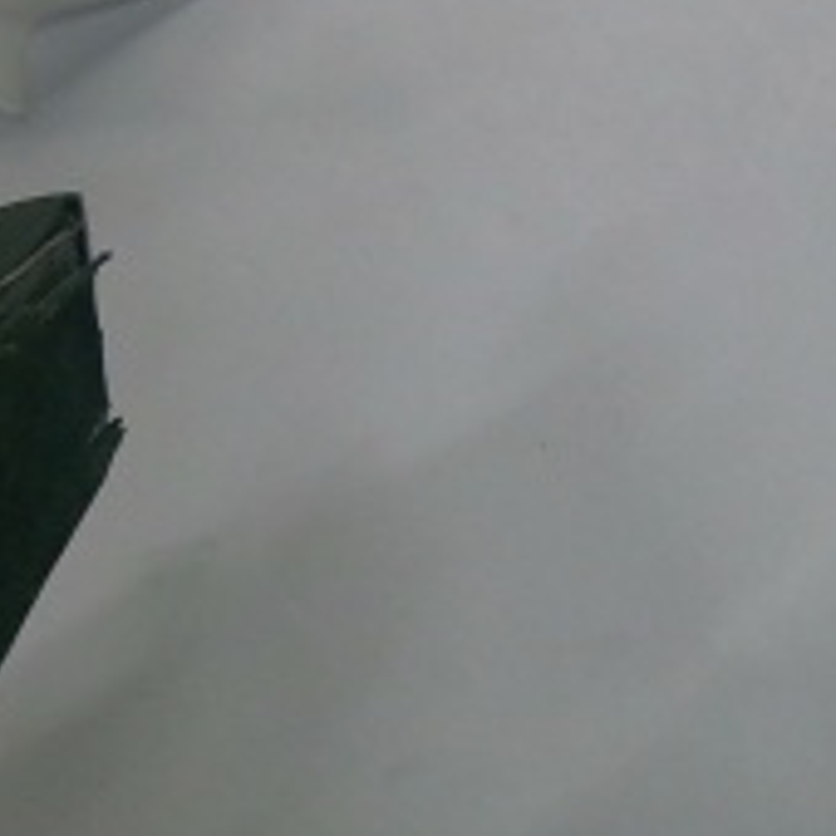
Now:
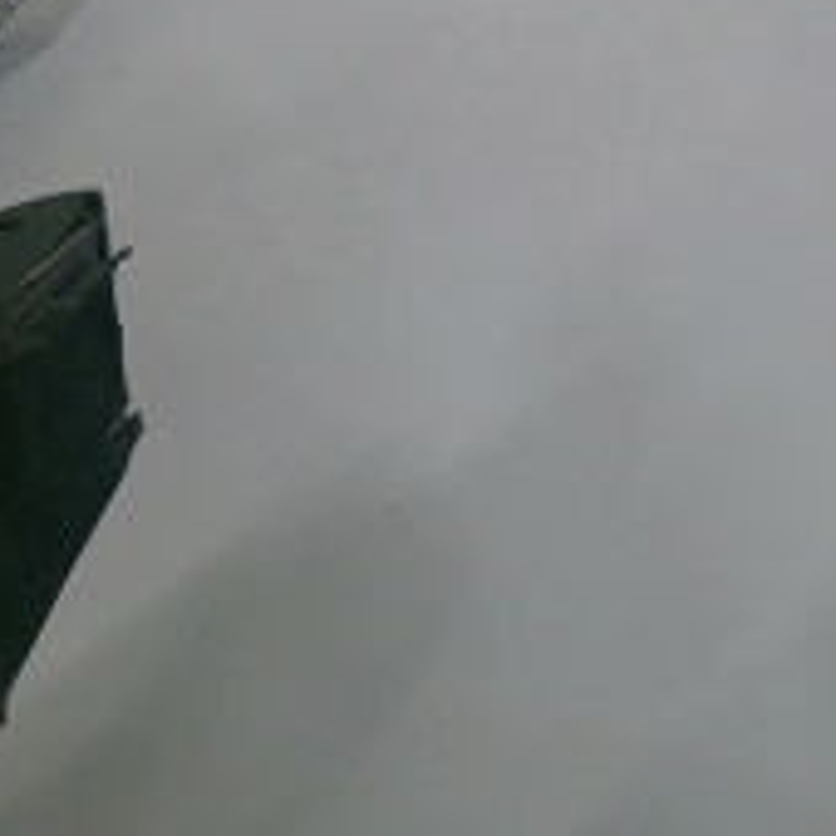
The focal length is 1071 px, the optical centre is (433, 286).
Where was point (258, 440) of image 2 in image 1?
[413, 373]
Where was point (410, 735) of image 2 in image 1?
[559, 652]
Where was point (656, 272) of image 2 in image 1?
[781, 244]
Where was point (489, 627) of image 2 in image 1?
[630, 559]
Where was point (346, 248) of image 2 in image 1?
[491, 201]
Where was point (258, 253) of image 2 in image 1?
[408, 200]
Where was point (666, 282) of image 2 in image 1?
[790, 254]
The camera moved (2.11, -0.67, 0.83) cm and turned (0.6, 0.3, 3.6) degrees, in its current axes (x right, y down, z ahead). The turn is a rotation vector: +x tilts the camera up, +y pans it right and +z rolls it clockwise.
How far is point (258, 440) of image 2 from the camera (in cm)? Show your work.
Same point in image 1: (413, 373)
Lens distortion: small
With the camera's turn undone = (413, 373) rotated by (-0.6, -0.3, -3.6) degrees = (413, 386)
Disparity in x = 413 - 258 = 155 px
Pixels from centre = 413 - 433 = -20 px
Depth = (focal length * move right - pixels from centre * move ahead) / disparity = (1071 * 2.11 - (-20) * 0.83) / 155 = (2259.81 - (-16.6)) / 155 = 2276.41 / 155 = 14.7 cm
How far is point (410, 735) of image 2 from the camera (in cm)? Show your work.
Same point in image 1: (559, 652)
Lens distortion: small
With the camera's turn undone = (559, 652) rotated by (-0.6, -0.3, -3.6) degrees = (577, 656)
Disparity in x = 577 - 410 = 167 px
Pixels from centre = 577 - 433 = 144 px
Depth = (focal length * move right - pixels from centre * move ahead) / disparity = (1071 * 2.11 - 144 * 0.83) / 167 = (2259.81 - 119.52) / 167 = 2140.29 / 167 = 12.8 cm
